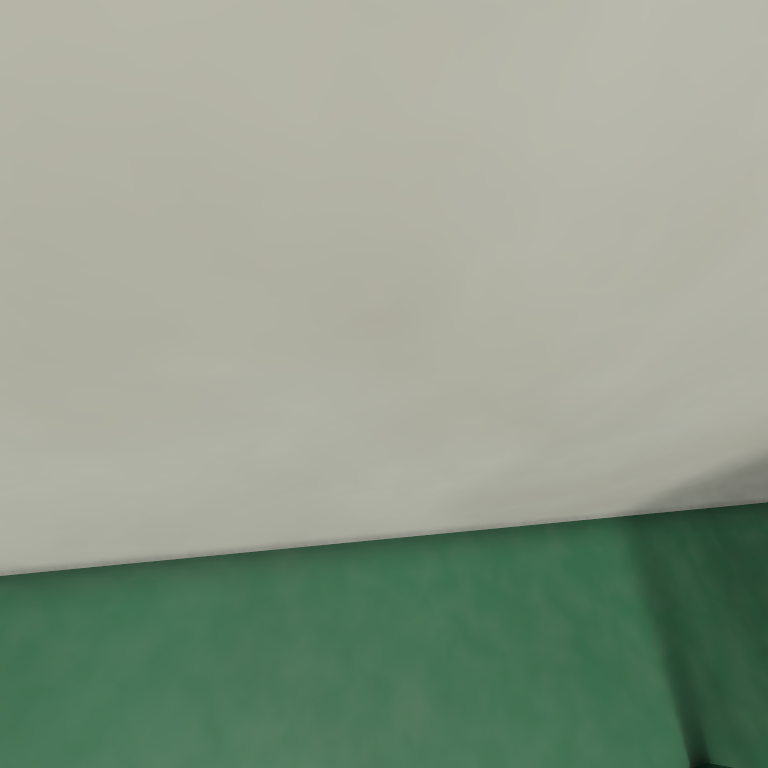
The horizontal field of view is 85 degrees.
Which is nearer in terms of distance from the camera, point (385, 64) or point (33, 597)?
point (385, 64)

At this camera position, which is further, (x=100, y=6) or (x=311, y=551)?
(x=311, y=551)

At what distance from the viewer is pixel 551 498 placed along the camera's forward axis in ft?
1.787

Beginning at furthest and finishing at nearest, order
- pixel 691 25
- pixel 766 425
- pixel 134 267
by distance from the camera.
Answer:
pixel 766 425
pixel 134 267
pixel 691 25

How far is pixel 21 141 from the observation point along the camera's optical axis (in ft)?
0.388

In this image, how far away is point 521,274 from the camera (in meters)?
0.193

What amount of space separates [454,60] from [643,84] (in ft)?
0.208

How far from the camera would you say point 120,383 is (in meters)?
0.214

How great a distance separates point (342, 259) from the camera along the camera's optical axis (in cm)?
17.0

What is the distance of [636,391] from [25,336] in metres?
0.373

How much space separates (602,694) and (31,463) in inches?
27.21

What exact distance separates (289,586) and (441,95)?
54.6cm

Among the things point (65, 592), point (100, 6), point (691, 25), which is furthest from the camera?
point (65, 592)

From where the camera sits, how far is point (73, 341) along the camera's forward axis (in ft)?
0.607

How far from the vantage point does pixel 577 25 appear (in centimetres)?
11.5

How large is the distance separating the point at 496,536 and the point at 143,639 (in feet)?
1.565

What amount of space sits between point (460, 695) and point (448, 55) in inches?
24.37

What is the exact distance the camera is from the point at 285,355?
0.216m

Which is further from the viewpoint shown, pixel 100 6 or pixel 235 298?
pixel 235 298

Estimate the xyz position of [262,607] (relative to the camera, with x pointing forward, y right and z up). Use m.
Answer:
(0.506, -0.148, -0.273)

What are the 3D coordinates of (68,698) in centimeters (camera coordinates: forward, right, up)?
(41.8, -31.8, -31.7)

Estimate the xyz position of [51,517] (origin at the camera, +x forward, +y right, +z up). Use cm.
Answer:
(34.5, -27.7, -11.1)

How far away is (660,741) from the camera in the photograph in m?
0.537
